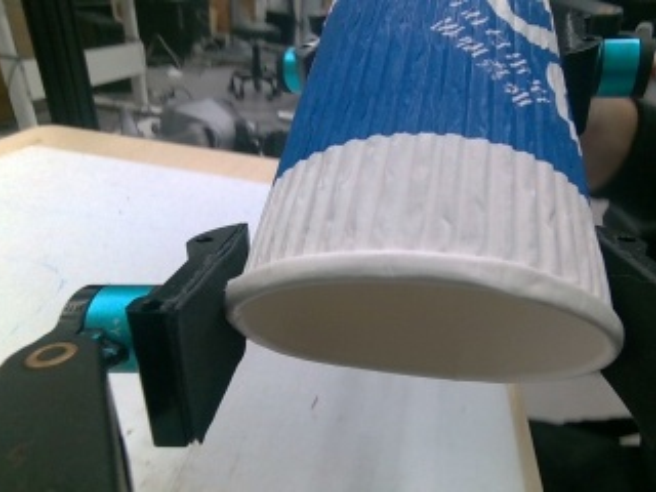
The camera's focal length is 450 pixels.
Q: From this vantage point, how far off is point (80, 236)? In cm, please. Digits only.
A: 37.6
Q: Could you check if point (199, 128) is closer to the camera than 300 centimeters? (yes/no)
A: yes
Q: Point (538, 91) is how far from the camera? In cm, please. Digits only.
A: 7.8
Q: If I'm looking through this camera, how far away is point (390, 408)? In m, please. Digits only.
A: 0.250
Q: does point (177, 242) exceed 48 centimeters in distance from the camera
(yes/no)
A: no
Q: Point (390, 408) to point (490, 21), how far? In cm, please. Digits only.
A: 21.6
